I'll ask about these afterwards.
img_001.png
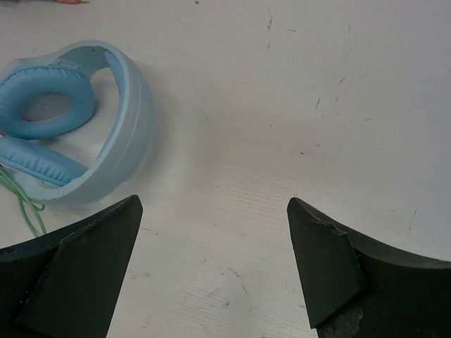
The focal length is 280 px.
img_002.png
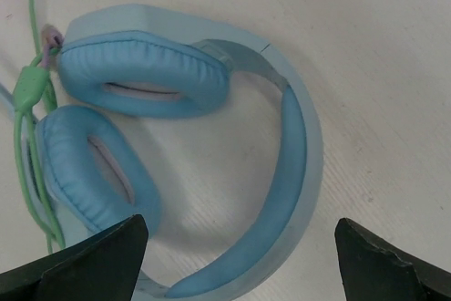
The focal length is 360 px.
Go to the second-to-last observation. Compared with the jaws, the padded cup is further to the left in the image.
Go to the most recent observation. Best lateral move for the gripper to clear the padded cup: right.
